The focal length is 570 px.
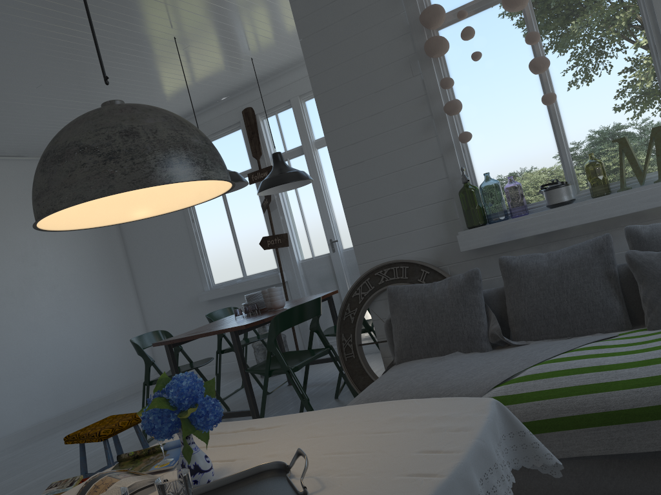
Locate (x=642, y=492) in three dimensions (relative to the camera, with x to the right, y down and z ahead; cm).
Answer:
(123, 93, 225)

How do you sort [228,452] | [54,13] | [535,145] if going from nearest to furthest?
[228,452], [535,145], [54,13]

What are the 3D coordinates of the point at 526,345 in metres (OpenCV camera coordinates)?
(1.07, 0.48, 3.13)

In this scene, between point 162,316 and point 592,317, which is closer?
point 592,317

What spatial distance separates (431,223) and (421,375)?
1343 millimetres

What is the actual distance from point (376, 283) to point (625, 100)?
78.9 inches

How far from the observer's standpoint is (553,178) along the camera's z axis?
3680 millimetres

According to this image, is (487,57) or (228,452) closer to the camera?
(228,452)

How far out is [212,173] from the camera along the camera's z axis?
5.38 feet

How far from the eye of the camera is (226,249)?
8.14m

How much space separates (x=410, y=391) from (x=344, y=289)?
429 cm

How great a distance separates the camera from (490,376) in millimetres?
2763

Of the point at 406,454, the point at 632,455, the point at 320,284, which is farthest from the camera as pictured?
the point at 320,284

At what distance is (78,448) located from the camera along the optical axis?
593 cm

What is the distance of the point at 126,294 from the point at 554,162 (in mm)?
7089

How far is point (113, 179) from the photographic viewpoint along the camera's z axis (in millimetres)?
1474

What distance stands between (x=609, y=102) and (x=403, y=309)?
177cm

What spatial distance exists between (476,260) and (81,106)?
5.03 m

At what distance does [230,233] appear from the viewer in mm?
8059

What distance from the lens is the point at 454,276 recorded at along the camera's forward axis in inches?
138

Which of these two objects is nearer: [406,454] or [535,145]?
[406,454]

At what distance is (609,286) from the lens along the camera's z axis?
3.05 meters

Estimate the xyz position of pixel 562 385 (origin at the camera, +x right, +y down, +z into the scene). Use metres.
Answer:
(1.00, 0.55, 2.47)
